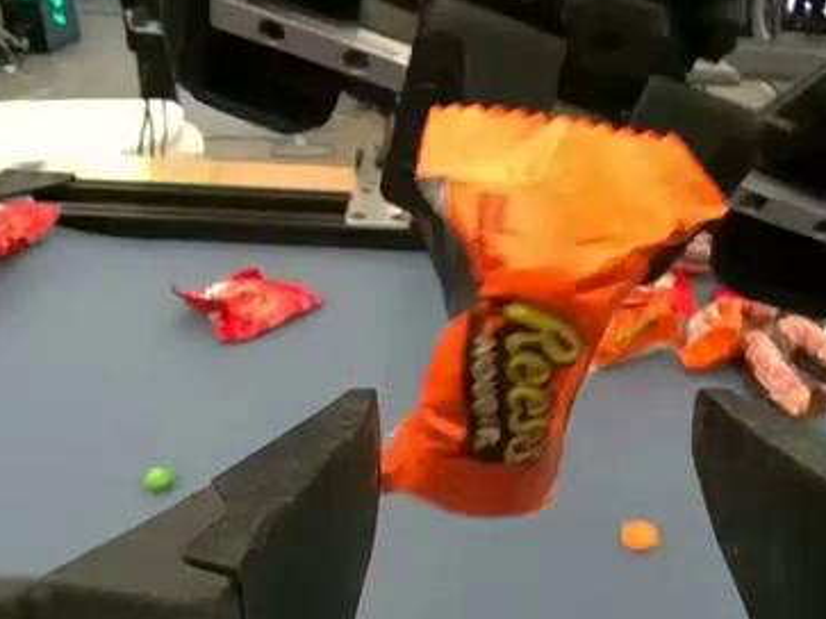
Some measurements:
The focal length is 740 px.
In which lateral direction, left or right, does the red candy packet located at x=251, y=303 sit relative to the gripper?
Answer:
left
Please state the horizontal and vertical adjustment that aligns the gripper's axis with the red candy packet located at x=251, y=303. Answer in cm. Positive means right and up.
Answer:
[-15.5, -10.6]
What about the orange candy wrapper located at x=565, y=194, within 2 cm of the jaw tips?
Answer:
no
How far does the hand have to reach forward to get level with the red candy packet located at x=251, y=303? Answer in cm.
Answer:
35.4
